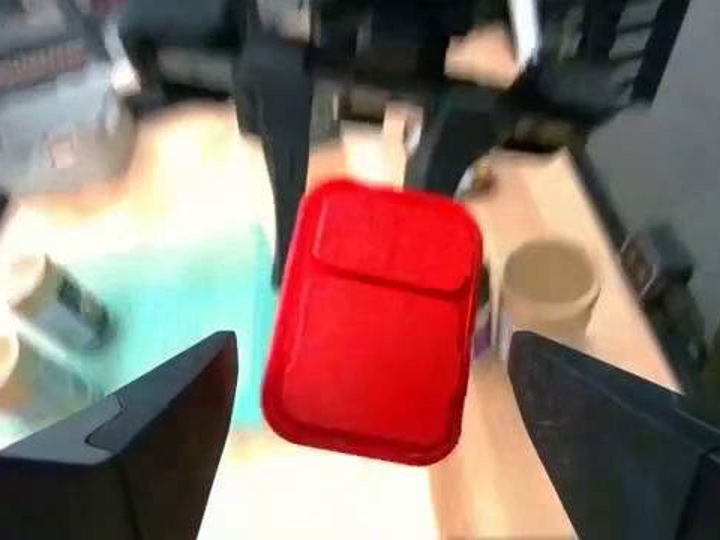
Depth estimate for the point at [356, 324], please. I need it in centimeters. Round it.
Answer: 10 centimeters
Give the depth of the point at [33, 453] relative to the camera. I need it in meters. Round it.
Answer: 0.06 meters
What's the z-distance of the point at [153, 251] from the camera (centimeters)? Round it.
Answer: 55 centimeters
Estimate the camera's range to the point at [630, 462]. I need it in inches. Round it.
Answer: 3 inches
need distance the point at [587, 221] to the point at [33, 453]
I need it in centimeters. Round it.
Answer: 48 centimeters
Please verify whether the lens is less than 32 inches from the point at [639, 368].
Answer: yes
